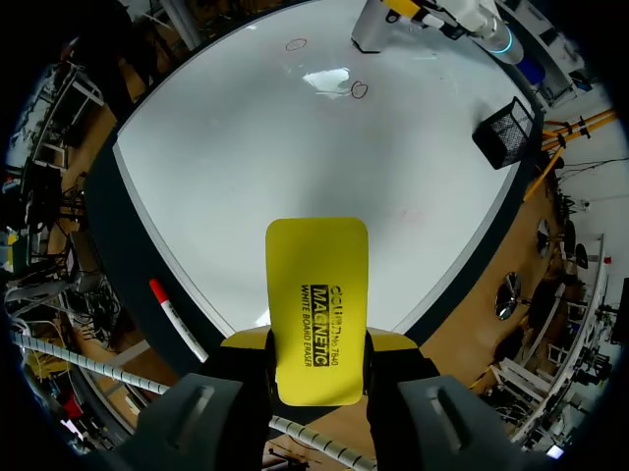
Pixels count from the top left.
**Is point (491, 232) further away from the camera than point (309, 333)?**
yes

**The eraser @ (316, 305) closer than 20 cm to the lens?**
yes

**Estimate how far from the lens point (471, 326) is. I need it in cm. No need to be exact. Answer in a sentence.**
Point (471, 326) sits 24 cm from the camera.

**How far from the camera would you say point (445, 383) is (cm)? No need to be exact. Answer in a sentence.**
From where the picture was taken, point (445, 383) is about 5 cm away.

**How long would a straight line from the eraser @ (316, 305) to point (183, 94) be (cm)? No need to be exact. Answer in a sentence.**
Taking depth into account, the eraser @ (316, 305) and point (183, 94) are 38 cm apart.

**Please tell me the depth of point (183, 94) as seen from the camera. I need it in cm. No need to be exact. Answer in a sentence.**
The picture puts point (183, 94) at a depth of 22 cm.

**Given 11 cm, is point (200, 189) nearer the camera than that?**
no

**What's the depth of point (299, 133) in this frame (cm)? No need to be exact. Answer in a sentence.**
The camera sees point (299, 133) at a depth of 23 cm.

